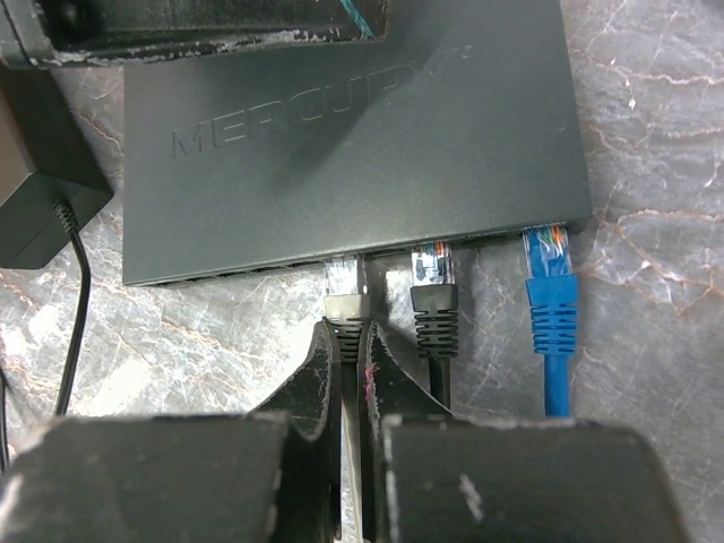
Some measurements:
The surface at (197,398) sits deeper in the scene than the surface at (523,269), by 3.7 cm.
By my estimate, the surface at (155,311) is 18.8 cm from the camera.
The distance between the lens and the surface at (713,178) is 12.4 cm.
The estimated depth of the surface at (456,16) from the camera is 12.9 cm.
In terms of distance to the camera, between the surface at (425,137) and the surface at (240,379) the larger belongs to the surface at (240,379).
In the real scene, the surface at (155,311) and the surface at (713,178) are separated by 20.3 cm, point to point.
The straight-line distance between the surface at (425,137) and the surface at (197,398) is 13.1 cm.
